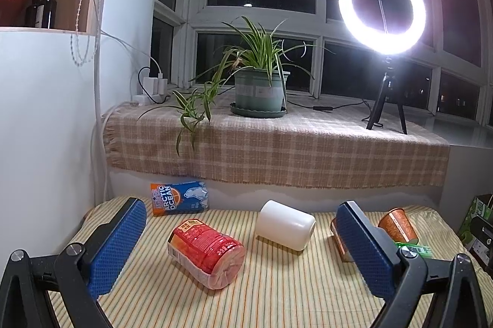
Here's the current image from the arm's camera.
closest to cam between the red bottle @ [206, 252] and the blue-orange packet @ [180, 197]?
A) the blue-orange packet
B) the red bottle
B) the red bottle
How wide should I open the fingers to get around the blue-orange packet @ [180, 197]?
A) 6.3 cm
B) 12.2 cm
A) 6.3 cm
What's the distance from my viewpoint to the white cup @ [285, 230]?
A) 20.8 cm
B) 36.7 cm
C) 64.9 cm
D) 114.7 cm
B) 36.7 cm
